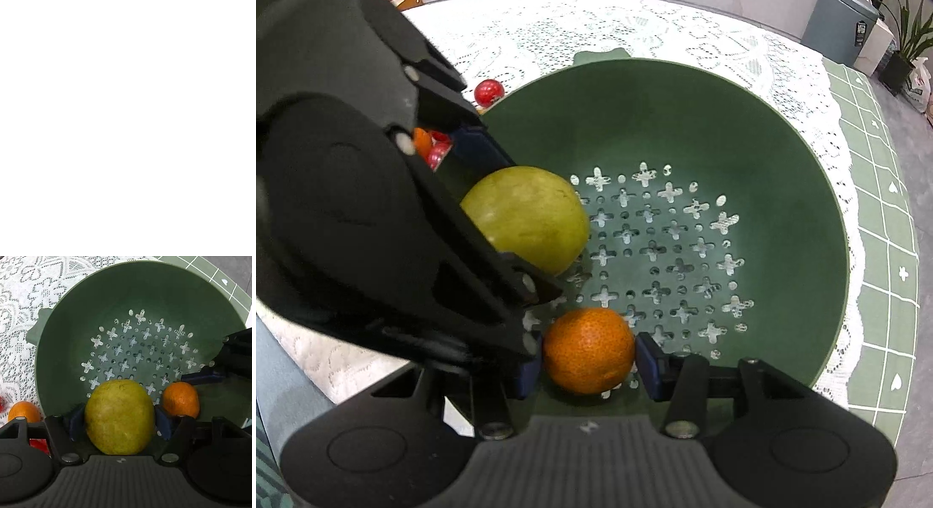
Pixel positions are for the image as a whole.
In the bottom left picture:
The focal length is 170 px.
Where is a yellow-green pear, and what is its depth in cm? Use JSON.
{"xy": [119, 416], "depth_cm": 12.6}
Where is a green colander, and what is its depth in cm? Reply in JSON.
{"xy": [143, 290], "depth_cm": 18.2}
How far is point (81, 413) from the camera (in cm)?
13.4
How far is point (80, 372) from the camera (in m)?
0.193
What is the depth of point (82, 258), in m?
0.254
